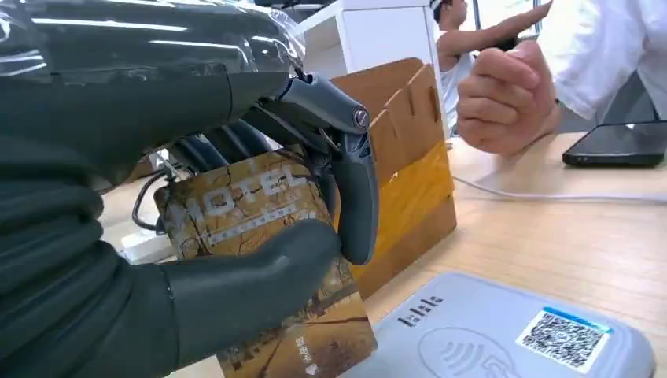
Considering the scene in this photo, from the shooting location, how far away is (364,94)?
0.913ft

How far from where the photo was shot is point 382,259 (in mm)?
213

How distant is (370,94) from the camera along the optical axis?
274mm

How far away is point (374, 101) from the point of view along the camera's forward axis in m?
0.276
